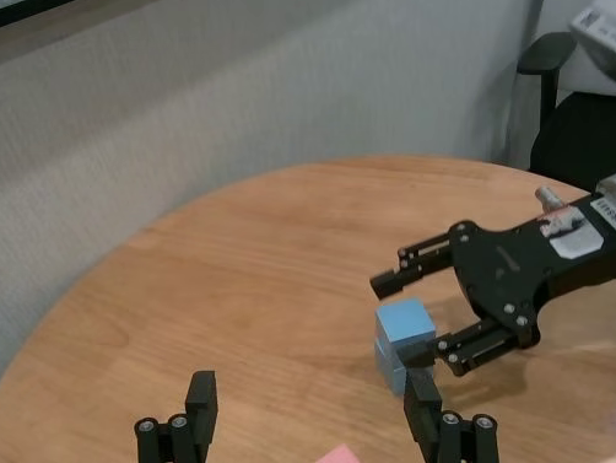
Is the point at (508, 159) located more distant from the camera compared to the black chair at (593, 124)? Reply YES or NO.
YES

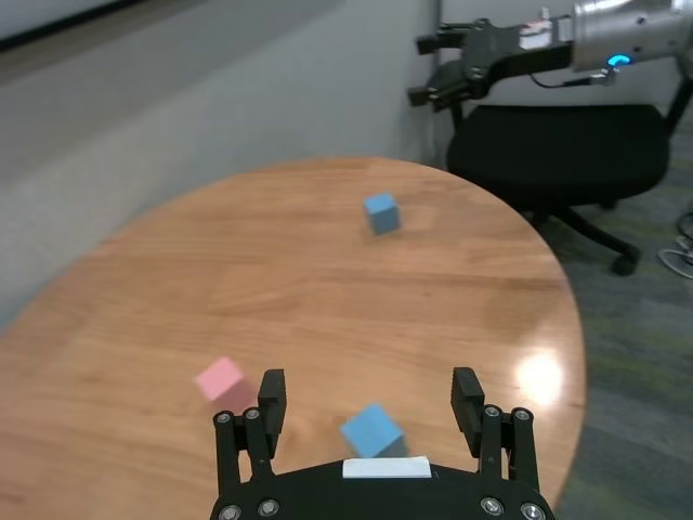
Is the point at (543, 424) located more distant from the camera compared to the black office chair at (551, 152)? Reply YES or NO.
NO

